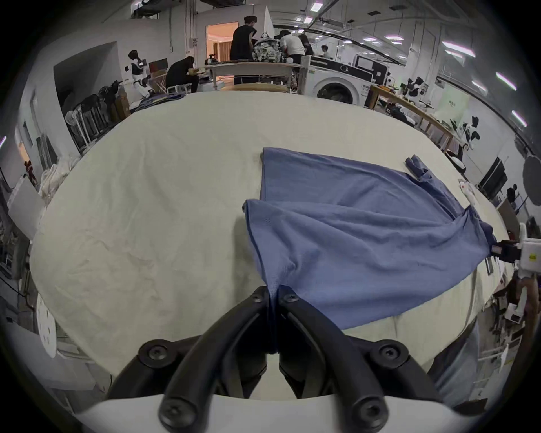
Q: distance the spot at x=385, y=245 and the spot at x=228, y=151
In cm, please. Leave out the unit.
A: 32.9
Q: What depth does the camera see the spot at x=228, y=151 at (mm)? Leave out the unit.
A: 306
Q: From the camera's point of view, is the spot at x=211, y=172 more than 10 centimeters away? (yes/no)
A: Yes
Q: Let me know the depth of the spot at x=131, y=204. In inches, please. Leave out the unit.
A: 8.2
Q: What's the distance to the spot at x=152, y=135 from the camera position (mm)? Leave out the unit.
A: 346
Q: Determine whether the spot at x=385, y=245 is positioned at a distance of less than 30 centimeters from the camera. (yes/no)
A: Yes
